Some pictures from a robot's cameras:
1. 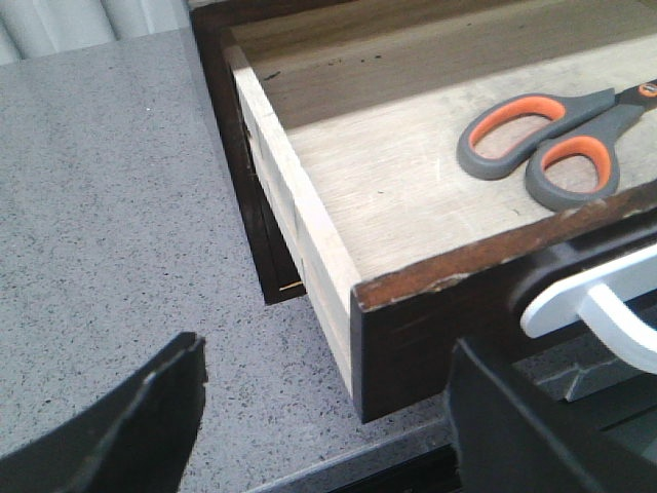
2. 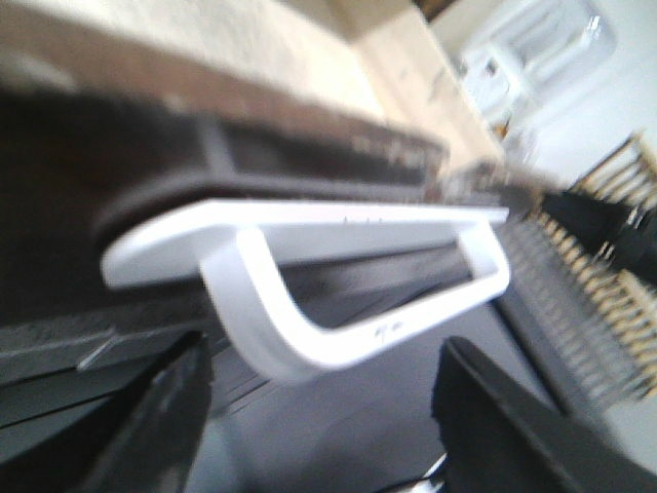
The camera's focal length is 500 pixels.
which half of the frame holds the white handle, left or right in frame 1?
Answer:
right
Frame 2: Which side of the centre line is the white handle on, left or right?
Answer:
left
